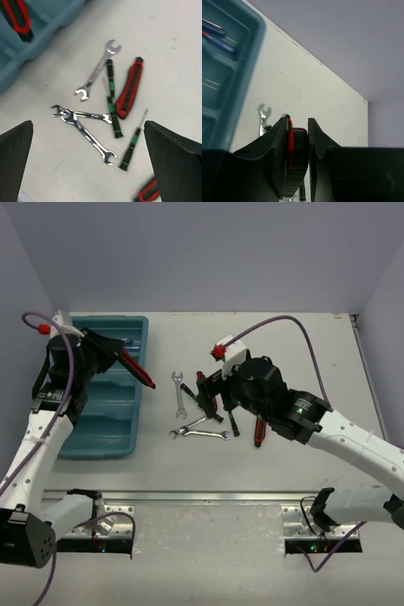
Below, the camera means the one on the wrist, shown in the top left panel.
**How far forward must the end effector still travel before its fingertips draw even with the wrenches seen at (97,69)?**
Approx. 27.6 centimetres.

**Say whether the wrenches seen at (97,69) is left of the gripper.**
No.

